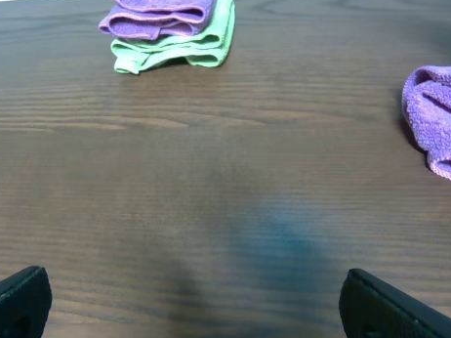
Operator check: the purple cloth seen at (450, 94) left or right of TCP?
right
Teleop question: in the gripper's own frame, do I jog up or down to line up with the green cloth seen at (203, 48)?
up
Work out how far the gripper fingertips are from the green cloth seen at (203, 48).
318 mm
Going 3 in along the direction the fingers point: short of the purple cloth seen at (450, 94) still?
yep
